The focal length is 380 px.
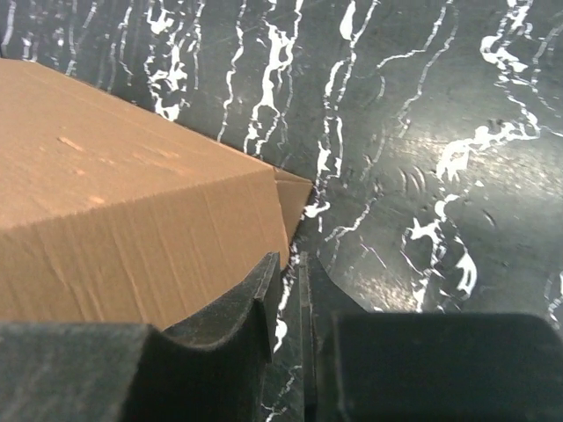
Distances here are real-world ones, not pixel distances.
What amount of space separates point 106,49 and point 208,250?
30.0 cm

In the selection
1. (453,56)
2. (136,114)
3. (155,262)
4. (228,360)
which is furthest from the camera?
(136,114)

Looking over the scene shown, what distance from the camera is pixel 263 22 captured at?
0.31 meters

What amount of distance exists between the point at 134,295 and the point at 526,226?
222mm

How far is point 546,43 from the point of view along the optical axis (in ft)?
0.71

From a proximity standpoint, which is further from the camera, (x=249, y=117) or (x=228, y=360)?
(x=249, y=117)

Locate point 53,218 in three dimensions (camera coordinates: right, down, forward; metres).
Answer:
(-0.074, 0.002, 0.128)

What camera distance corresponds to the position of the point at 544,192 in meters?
0.22

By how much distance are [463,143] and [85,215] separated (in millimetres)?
218

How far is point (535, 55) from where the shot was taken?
0.725ft

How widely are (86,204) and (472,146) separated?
0.719 ft

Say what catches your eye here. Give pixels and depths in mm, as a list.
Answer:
- cardboard (93, 220): 139 mm

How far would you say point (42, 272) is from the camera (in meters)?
0.12

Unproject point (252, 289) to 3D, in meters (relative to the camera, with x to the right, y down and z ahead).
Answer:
(-0.007, 0.021, 0.102)

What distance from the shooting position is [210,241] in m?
0.19

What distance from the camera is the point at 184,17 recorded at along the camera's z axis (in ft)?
1.12

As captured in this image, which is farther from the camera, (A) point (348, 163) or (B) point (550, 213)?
(A) point (348, 163)

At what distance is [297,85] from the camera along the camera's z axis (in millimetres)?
293
